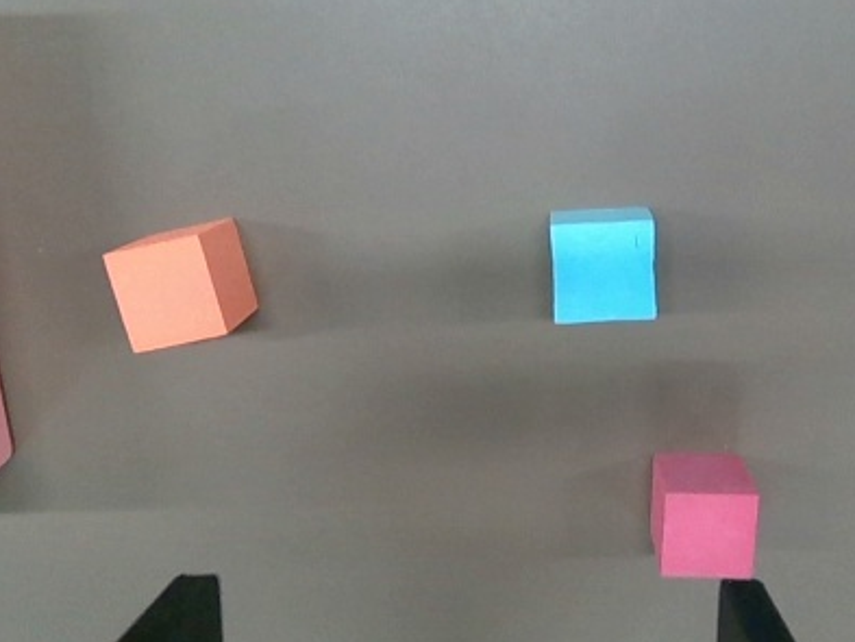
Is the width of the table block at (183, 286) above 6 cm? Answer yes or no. yes
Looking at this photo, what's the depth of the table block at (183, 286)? about 49.1 cm
